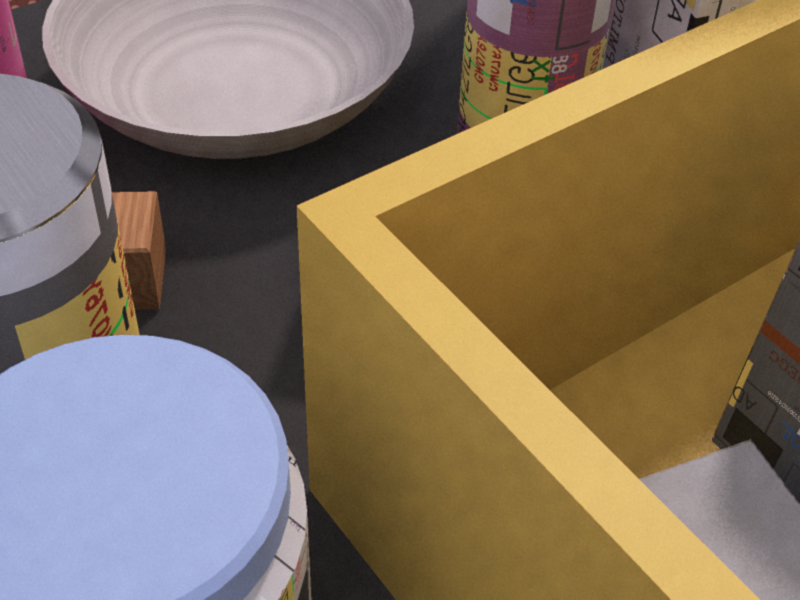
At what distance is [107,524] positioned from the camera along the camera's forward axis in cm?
24.5

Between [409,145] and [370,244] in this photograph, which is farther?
[409,145]

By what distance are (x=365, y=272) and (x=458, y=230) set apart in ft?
0.150

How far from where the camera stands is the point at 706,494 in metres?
0.335

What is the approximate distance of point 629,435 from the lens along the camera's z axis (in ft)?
1.293

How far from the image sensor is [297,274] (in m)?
0.444

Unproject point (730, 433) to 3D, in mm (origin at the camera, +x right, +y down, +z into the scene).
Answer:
(102, 41, 377)

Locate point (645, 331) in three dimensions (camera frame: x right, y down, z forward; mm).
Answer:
(85, 11, 423)

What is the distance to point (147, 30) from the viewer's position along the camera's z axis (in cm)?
52.5

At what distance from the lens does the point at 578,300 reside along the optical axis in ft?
1.243

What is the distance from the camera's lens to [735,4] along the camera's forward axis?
0.426 metres

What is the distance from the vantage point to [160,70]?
1.699 feet

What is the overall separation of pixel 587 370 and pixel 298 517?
0.169 metres

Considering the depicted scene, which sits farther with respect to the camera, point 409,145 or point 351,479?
point 409,145

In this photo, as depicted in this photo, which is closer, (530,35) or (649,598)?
(649,598)

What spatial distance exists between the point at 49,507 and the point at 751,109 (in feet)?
0.778

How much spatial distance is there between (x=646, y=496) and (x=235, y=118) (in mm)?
305
